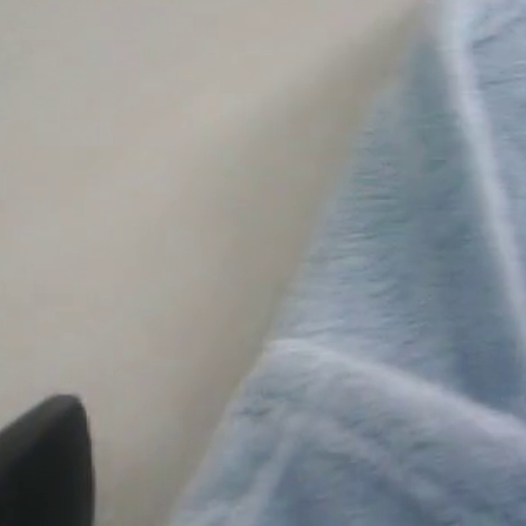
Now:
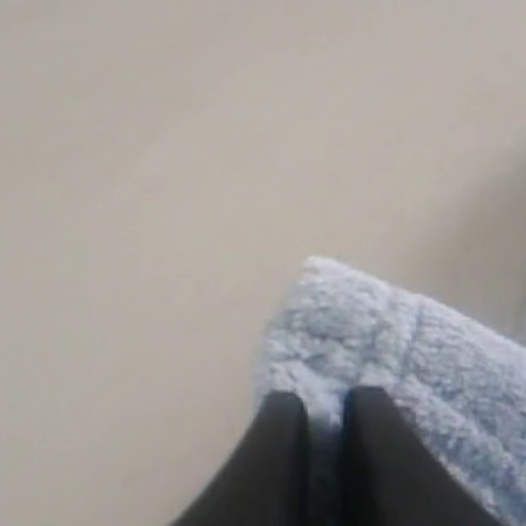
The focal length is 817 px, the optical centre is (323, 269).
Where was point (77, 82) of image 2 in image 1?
out of view
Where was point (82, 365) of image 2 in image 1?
out of view
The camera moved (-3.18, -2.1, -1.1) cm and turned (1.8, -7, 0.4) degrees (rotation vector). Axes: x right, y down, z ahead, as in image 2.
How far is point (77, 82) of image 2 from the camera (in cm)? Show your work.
Match in image 1: out of view, so can't triangulate
Estimated depth ≈ 24.7 cm
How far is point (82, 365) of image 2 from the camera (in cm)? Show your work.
Match in image 1: out of view, so can't triangulate
Estimated depth ≈ 21.8 cm
